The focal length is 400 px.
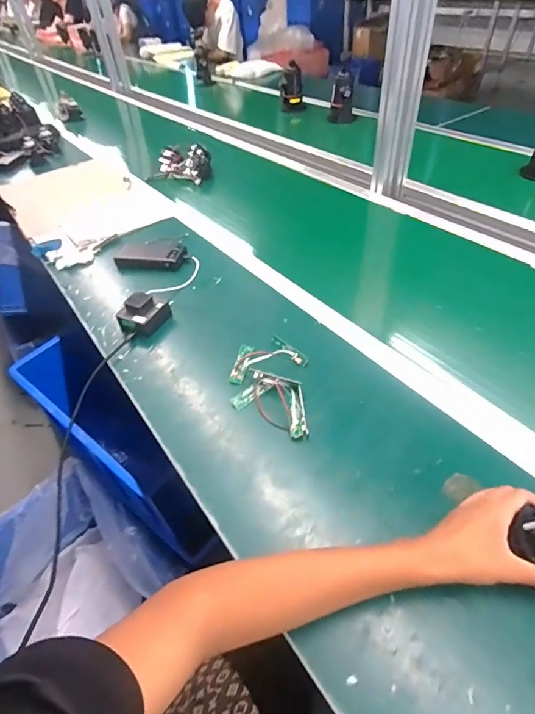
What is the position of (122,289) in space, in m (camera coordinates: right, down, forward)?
(-0.315, -0.146, 0.870)

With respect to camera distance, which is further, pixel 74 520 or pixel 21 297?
pixel 21 297

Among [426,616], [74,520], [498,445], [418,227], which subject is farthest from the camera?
[418,227]

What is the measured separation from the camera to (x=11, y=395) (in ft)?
5.517

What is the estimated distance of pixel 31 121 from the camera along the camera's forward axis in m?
1.704

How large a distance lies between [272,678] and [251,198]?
5.849ft

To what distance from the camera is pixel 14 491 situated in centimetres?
153.6

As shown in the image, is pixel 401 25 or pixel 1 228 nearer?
pixel 401 25

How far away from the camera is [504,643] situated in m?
0.387

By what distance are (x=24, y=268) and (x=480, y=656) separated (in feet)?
5.011

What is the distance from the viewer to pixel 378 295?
4.752 ft

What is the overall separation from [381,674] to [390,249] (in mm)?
1217

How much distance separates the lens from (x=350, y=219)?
1.687 m

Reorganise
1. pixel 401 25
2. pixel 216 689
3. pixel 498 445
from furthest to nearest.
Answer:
1. pixel 401 25
2. pixel 498 445
3. pixel 216 689

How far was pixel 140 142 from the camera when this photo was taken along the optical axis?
96.40 inches

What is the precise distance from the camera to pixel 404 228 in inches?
50.52

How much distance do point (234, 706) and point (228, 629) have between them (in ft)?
0.817

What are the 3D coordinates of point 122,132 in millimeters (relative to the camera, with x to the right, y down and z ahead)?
(-895, -1384, 2474)

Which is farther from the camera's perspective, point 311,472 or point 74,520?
point 74,520

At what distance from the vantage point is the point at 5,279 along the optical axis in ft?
4.533

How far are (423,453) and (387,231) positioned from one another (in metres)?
0.966

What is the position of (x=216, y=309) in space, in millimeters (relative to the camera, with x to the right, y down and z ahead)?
(-101, -94, 794)

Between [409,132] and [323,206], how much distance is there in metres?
0.718
